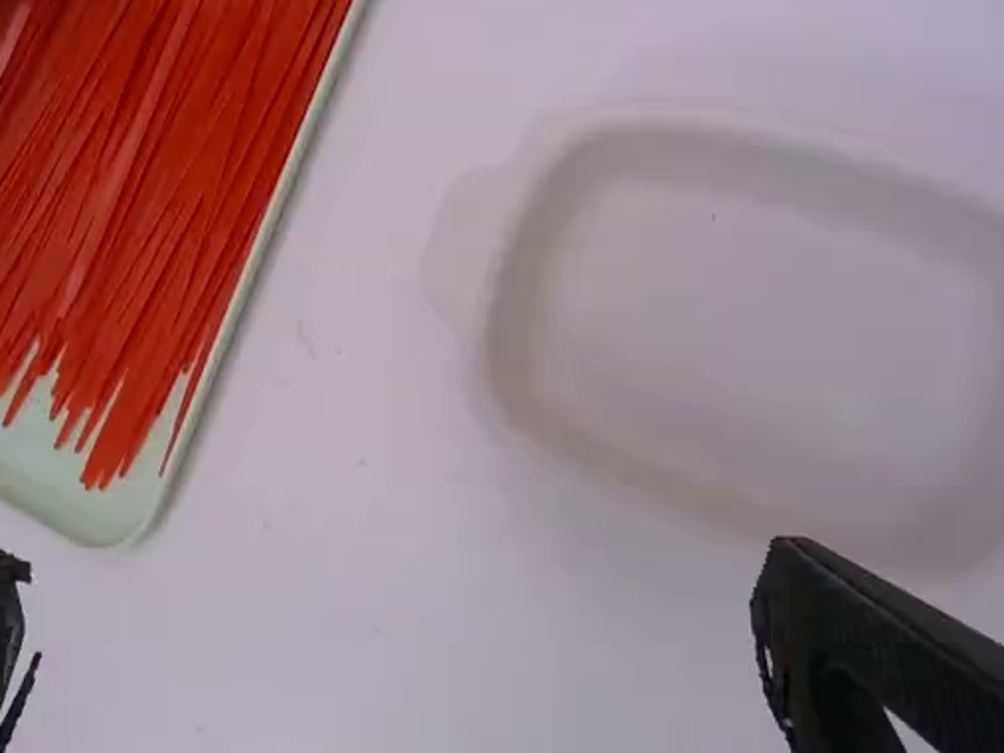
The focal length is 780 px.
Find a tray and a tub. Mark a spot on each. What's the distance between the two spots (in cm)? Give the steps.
Tray: at (52, 485), depth ≈ 37.1 cm
Tub: at (546, 178), depth ≈ 28.9 cm
Offset across the image ≈ 25.8 cm
Depth offset = 37.1 - 28.9 = 8.2 cm
Distance = √(offset across the image² + depth offset²) = √(25.8² + 8.2²) = 27.1 cm
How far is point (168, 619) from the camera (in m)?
0.345
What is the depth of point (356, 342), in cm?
33.9
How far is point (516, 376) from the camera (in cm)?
31.5
